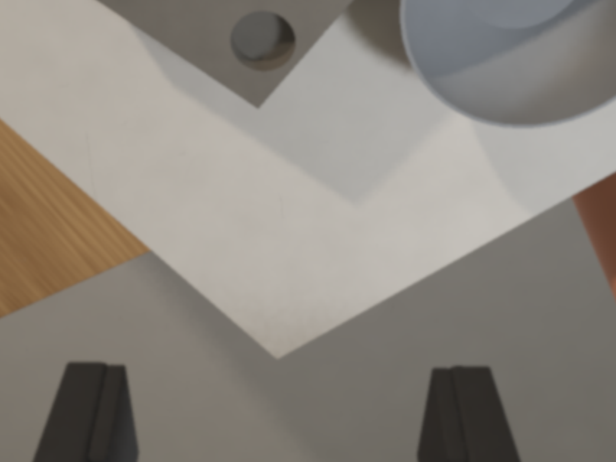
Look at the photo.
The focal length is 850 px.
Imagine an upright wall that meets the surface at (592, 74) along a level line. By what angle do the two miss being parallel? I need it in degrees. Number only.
26
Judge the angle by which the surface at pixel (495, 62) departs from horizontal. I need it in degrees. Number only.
42
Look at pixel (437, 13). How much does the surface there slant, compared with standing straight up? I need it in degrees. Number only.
49
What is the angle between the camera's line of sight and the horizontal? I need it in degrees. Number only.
52
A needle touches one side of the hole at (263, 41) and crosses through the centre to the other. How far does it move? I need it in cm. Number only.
3.4
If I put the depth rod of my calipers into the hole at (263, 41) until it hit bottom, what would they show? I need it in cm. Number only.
1.2
